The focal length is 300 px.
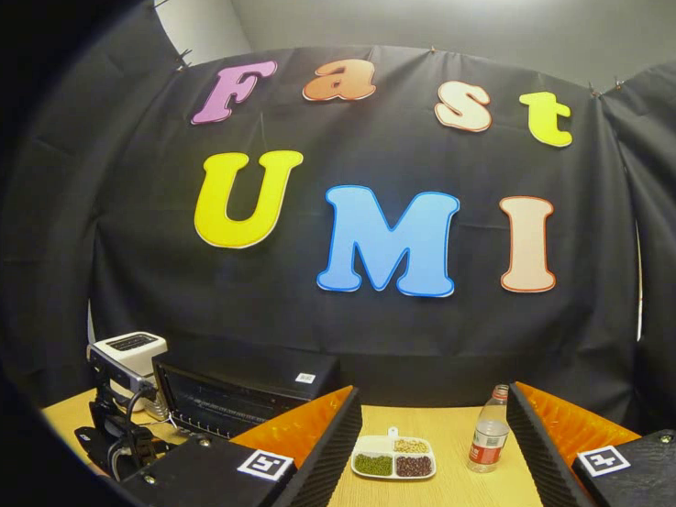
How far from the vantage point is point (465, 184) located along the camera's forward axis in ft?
2.37

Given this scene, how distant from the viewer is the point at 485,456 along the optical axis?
0.35 m

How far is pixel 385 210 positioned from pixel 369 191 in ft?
0.24

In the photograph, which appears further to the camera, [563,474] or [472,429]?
[472,429]

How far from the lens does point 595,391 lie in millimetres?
543

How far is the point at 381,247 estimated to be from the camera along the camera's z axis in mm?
721

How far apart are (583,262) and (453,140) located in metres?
0.58

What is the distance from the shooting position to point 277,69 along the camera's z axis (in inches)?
33.19

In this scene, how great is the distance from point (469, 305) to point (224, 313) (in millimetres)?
659

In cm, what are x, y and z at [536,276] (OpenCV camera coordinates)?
(52.9, 6.8, 65.6)

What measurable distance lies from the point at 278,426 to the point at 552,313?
0.82 meters

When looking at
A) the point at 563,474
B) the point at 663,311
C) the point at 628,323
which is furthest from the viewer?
the point at 628,323

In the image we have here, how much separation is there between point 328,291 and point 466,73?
0.94 metres

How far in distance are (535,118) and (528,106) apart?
6.1 cm

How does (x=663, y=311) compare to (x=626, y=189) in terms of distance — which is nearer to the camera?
(x=663, y=311)

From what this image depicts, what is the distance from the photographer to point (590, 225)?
25.50 inches

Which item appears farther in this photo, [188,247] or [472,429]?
[188,247]

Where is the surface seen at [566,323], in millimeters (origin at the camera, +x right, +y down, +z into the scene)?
(634, 228, 622)

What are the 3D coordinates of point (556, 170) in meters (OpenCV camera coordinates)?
(0.650, -0.313, 0.690)

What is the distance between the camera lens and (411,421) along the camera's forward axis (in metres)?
0.59

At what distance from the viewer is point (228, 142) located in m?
0.81

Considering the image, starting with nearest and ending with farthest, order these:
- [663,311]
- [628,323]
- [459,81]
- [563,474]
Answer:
[563,474]
[663,311]
[628,323]
[459,81]

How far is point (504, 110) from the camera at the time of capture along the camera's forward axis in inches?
29.27
